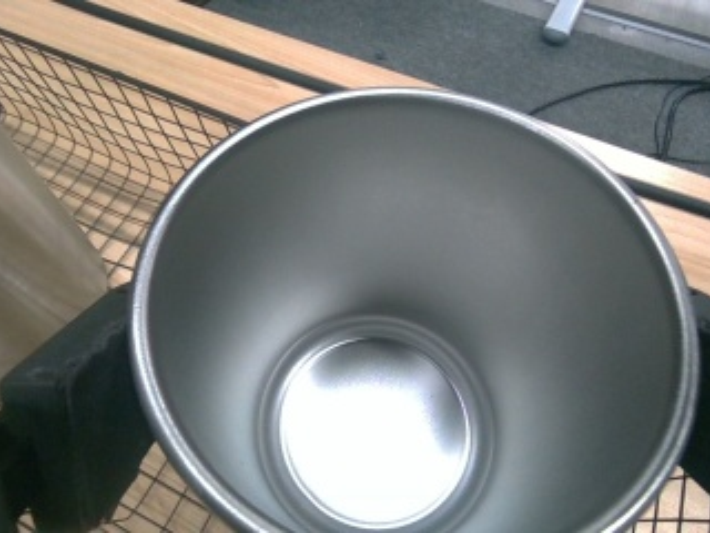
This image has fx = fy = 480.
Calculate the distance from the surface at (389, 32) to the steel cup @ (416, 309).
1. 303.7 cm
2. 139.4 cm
2
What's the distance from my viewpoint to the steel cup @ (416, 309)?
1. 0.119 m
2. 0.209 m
1
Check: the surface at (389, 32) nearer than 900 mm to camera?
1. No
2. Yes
1
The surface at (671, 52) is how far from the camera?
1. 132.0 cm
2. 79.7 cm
1
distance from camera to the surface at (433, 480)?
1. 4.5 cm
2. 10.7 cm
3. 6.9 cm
2
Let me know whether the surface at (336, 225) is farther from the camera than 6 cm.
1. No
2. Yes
2
